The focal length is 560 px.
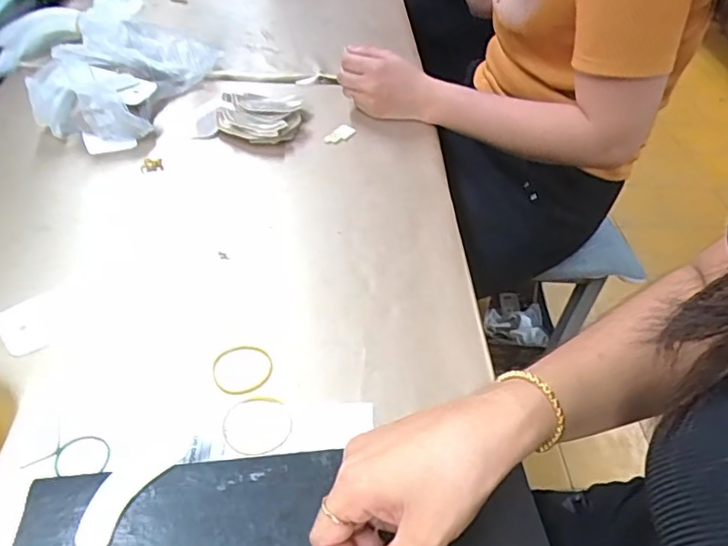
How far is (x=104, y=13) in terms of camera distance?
2.225 ft

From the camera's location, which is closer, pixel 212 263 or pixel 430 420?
pixel 430 420

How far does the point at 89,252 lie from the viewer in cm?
50.6

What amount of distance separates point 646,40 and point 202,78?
50.5 cm

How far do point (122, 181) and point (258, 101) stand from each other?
0.591 ft

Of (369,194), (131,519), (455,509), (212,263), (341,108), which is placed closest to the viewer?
(455,509)

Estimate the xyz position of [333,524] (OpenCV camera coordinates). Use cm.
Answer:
(-1.5, 12.9, 28.7)

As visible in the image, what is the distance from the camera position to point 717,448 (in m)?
0.22

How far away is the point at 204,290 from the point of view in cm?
48.5

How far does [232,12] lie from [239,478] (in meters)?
0.70

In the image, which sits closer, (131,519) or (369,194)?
(131,519)

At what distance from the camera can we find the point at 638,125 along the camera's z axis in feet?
1.99

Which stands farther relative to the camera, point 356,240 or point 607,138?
point 607,138

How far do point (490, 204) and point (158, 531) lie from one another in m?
0.54

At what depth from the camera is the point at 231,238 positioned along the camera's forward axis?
0.52m

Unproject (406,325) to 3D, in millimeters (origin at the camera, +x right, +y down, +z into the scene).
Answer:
(35, 44, 468)

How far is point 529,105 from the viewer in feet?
2.04

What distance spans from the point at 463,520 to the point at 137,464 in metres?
0.22

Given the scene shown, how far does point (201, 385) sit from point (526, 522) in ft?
0.79

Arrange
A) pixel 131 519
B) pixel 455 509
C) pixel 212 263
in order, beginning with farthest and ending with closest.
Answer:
pixel 212 263 > pixel 131 519 > pixel 455 509

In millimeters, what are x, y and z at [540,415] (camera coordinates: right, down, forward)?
(91, 74, 290)

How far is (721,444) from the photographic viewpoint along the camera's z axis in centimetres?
21.7

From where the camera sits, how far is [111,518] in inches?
12.82
